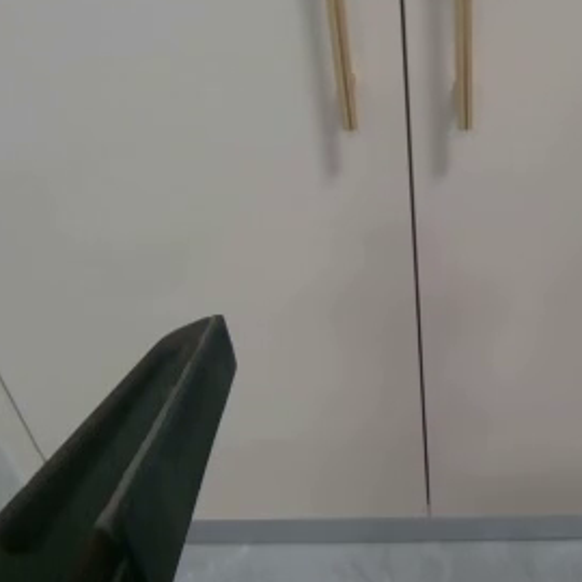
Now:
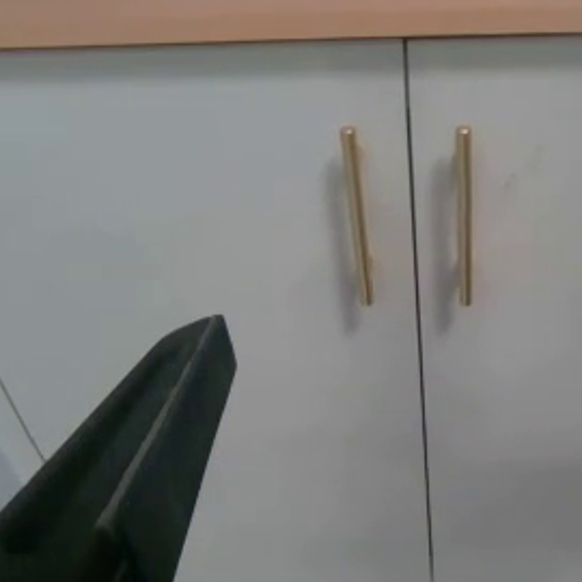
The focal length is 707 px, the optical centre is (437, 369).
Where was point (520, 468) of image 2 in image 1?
[527, 357]
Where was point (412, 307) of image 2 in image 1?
[403, 141]
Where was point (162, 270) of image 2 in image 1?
[112, 92]
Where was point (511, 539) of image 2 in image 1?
[517, 449]
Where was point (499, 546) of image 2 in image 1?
[502, 457]
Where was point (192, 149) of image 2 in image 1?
out of view
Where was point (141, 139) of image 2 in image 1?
out of view
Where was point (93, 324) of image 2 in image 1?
[35, 167]
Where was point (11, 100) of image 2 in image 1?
out of view
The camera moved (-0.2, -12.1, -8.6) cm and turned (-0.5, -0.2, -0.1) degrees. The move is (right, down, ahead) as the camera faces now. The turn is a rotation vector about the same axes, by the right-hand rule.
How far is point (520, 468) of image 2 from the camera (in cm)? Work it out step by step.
In image 1: (527, 357)
Lens distortion: small
Without the rotation = (527, 357) rotated by (0.5, 0.2, 0.1) degrees = (530, 351)
Parallax in y = 351 - 468 = -117 px
Pixels from centre = 351 - 369 = -18 px
Depth = (focal length · move down - pixels from centre · move ahead) / parallax = (707 · (-12.1) - (-18) · (-8.6)) / (-117) = (-8554.7 - 154.8) / (-117) = -8709.5 / (-117) = 74.4 cm
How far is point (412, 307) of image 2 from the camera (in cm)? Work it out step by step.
In image 1: (403, 141)
Lens distortion: small
Without the rotation = (403, 141) rotated by (0.5, 0.2, 0.1) degrees = (406, 134)
Parallax in y = 134 - 307 = -173 px
Pixels from centre = 134 - 369 = -235 px
Depth = (focal length · move down - pixels from centre · move ahead) / parallax = (707 · (-12.1) - (-235) · (-8.6)) / (-173) = (-8554.7 - 2021) / (-173) = -10575.7 / (-173) = 61.1 cm
